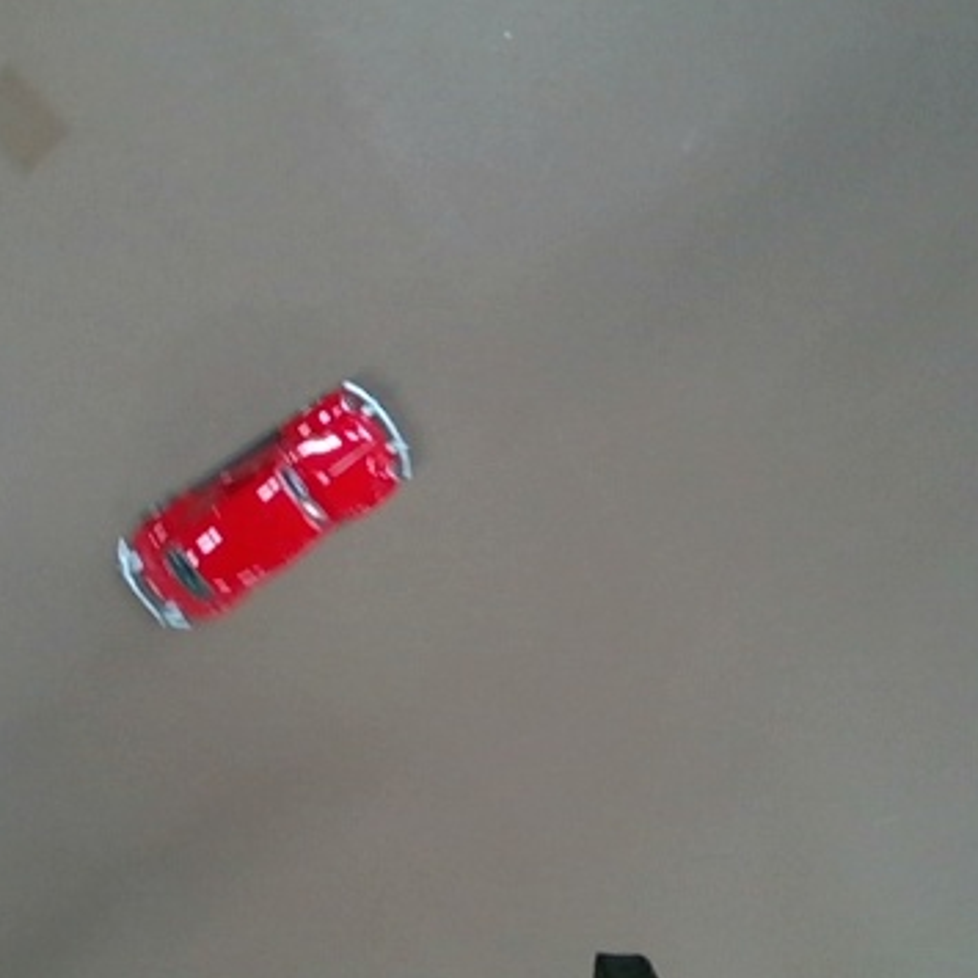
the car seen at <331, 461> broader than 0.06 meters
Answer in JSON.

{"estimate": false}

How long is the car seen at <331, 461> physically in metres? Answer in JSON.

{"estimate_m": 0.120}

The car seen at <331, 461> is how far from the camera in metres? Answer in JSON.

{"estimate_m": 0.388}

